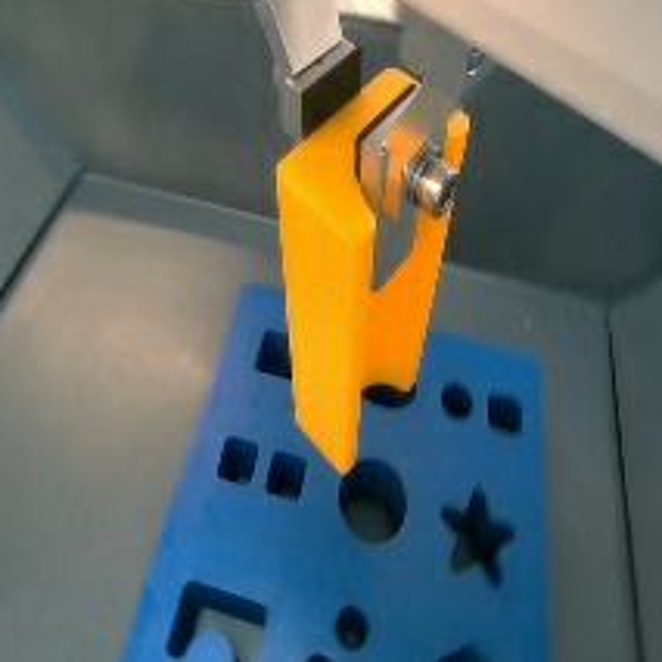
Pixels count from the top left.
- Tell me if the surface at <461, 424> is nearer to the camera than 7 in.
- no
- Tell me if the surface at <595, 250> is nearer to the camera than 40 in.
- yes
- Tell me if the surface at <536, 579> is nearer to the camera than 7.7 in.
- no
